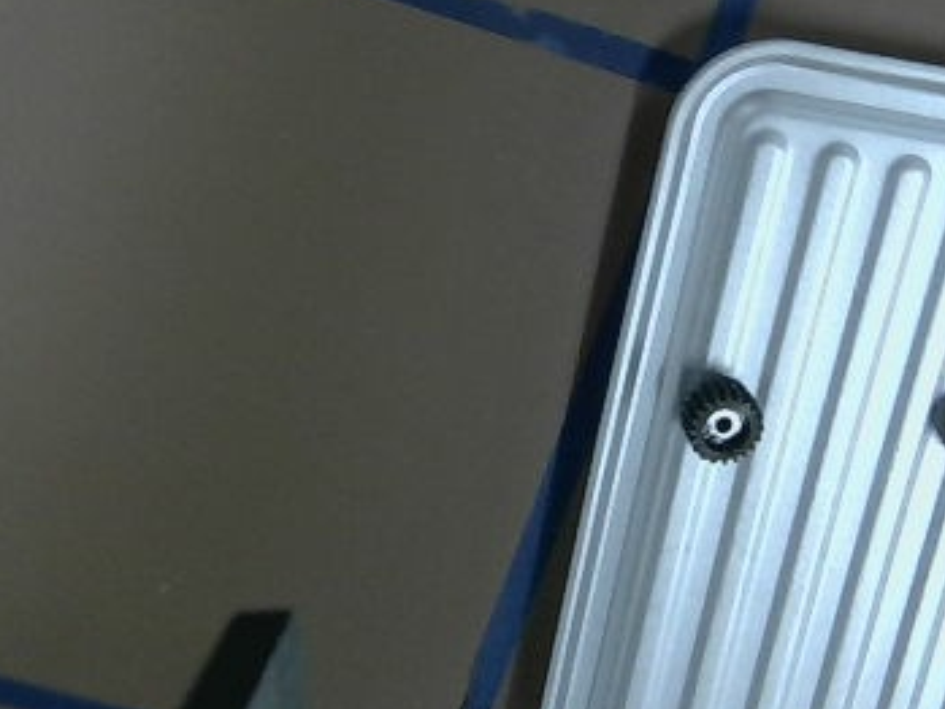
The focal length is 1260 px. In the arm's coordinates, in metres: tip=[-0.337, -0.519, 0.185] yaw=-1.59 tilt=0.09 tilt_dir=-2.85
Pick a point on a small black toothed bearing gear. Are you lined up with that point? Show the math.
Small black toothed bearing gear: at (718, 412)
Going straight down, the gripper lands at: (606, 256)
Gap right in the picture ≈ 0.029 m
Gap up in the picture ≈ -0.041 m
Picture right, in the arm's axes = (cos(yaw), sin(yaw)) = (cos(-1.59), sin(-1.59)) = (-0.019, -1.000)
Picture up, in the arm's axes = (-sin(yaw), cos(yaw)) = (1.000, -0.019)
Move = gap right × picture right + gap up × picture up = 0.029 × (-0.019, -1.000) + (-0.041) × (1.000, -0.019) = (-0.042, -0.028) m
Target = tip + move = (-0.337, -0.519) + (-0.042, -0.028) = (-0.379, -0.547) m
Length of the move = √((-0.042)² + (-0.028)²) = 0.050 m
Lined up (within 0.02 m)? 0.050 ≥ 0.02, so no
